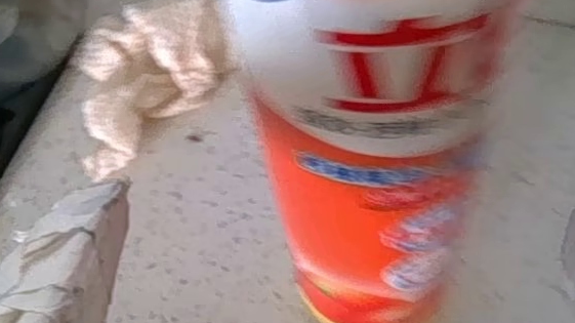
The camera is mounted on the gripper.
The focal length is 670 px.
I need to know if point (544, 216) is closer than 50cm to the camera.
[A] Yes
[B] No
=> A
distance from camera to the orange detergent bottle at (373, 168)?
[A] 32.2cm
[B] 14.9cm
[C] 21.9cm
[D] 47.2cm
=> B
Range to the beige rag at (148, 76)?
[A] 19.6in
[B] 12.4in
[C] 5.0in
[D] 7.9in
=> B
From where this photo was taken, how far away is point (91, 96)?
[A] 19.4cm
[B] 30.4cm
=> B
